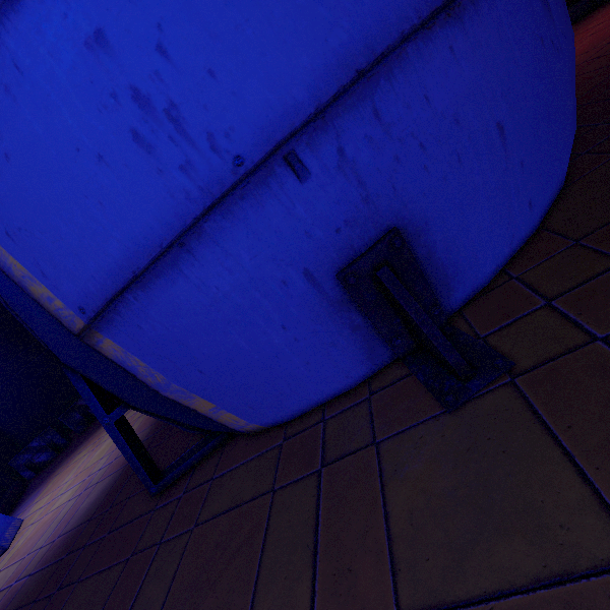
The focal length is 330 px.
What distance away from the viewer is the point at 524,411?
162 cm

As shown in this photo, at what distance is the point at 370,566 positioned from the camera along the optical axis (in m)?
1.52

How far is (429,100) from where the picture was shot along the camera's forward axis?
185 centimetres

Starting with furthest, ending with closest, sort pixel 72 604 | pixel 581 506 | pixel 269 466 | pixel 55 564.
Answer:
1. pixel 55 564
2. pixel 72 604
3. pixel 269 466
4. pixel 581 506

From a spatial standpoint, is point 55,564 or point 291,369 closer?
point 291,369

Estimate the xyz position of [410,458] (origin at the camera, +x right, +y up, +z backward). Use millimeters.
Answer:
(590, -861, -1836)

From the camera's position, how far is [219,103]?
5.49ft

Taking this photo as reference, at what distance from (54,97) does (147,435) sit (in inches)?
210

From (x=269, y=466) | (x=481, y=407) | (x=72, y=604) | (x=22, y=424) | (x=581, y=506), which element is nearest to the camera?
(x=581, y=506)

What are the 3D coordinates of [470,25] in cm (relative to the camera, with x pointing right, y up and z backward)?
(95, 161, -188)

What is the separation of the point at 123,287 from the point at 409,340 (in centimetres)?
200

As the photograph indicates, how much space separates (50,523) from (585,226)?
27.0 feet

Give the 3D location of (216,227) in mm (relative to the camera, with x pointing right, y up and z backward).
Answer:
(-509, 444, -1852)

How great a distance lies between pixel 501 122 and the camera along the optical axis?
81.9 inches

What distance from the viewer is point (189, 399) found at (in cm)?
269

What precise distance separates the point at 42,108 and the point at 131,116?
0.54 metres

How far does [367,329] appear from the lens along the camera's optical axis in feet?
7.67

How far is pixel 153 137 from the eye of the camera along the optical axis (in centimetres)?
172

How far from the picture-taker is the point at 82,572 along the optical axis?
3.34 metres

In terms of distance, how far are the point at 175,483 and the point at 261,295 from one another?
2.73 meters

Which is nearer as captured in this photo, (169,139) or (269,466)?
(169,139)

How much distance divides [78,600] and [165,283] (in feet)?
10.7
